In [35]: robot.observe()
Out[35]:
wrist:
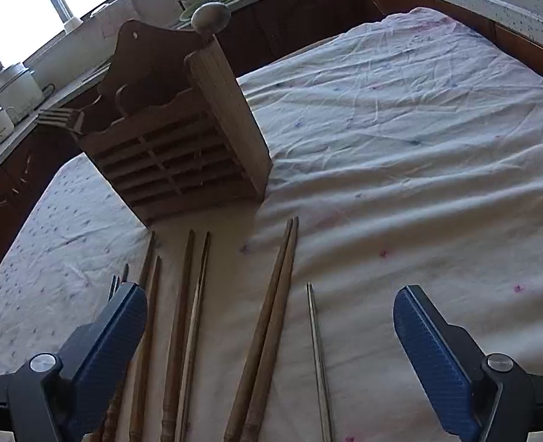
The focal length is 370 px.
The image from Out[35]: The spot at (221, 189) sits thirty-two centimetres from the camera.
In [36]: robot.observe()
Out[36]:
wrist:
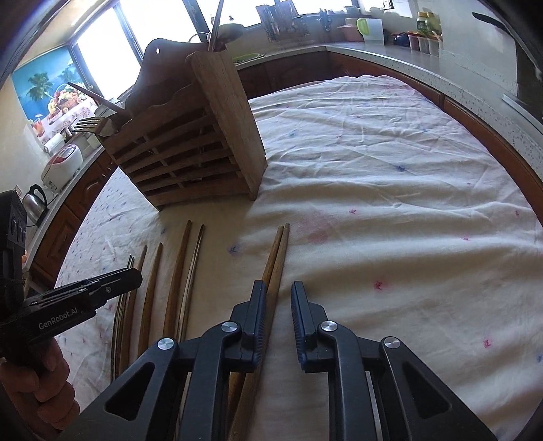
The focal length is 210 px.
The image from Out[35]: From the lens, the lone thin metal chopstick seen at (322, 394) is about eighteen centimetres away.
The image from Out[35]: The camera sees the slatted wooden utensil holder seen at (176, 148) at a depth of thirty centimetres.
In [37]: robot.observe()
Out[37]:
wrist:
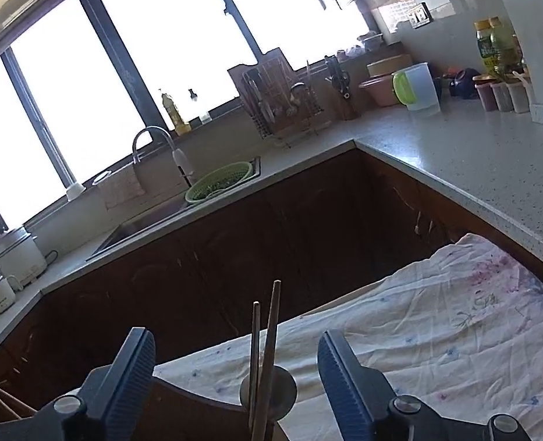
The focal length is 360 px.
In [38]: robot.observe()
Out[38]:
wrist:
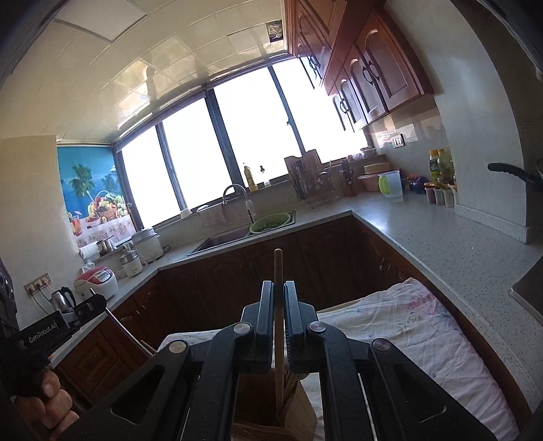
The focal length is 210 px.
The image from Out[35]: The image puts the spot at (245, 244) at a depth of twenty-nine centimetres.
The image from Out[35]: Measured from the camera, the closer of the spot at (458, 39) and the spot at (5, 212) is the spot at (458, 39).
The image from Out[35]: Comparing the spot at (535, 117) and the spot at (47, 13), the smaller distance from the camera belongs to the spot at (535, 117).
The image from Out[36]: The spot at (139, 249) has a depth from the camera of twenty centimetres.
